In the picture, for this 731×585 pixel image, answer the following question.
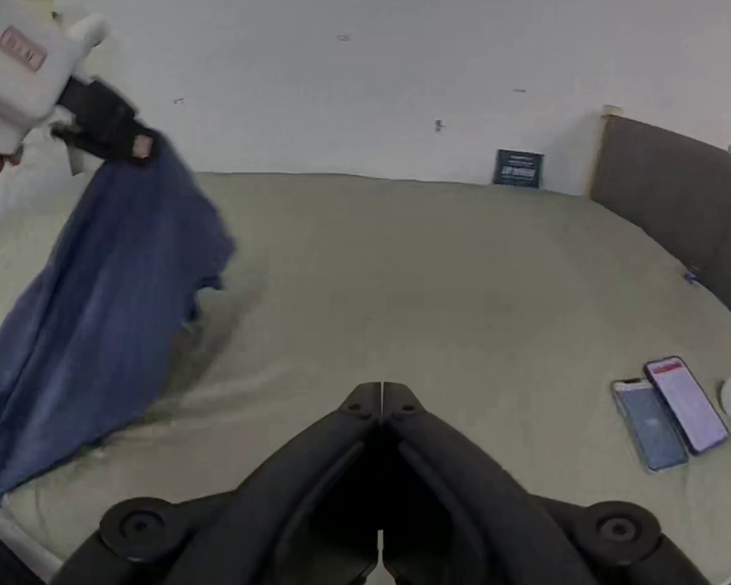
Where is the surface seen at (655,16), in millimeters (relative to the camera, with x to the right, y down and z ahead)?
(1073, -963, 671)

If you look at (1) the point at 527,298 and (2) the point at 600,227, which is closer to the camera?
(1) the point at 527,298

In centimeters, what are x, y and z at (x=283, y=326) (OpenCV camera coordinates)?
(-11.4, 4.8, 47.7)

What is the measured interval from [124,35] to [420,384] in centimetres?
159.5

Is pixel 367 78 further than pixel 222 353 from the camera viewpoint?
Yes

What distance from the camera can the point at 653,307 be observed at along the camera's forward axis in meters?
0.479

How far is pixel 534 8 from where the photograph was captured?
30.29 inches

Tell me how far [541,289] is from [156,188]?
1.912 ft

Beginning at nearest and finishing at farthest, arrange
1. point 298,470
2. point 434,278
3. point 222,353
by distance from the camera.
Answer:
point 298,470
point 222,353
point 434,278

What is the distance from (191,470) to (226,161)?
1155mm

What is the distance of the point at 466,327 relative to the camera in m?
0.486

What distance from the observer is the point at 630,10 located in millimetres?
687

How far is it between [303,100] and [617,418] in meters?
1.182

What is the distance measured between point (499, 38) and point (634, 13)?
1.913 ft

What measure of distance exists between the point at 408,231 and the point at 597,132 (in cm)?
86.3

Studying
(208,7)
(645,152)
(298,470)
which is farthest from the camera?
(208,7)

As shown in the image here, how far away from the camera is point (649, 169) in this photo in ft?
2.217

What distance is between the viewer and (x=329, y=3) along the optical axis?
840 mm

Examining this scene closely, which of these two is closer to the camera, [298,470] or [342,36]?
[298,470]

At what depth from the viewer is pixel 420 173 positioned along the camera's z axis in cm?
114.2

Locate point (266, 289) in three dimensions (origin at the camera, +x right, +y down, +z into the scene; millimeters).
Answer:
(-158, -2, 544)

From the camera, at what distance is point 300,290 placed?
0.551 meters

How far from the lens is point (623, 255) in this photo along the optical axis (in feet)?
2.054
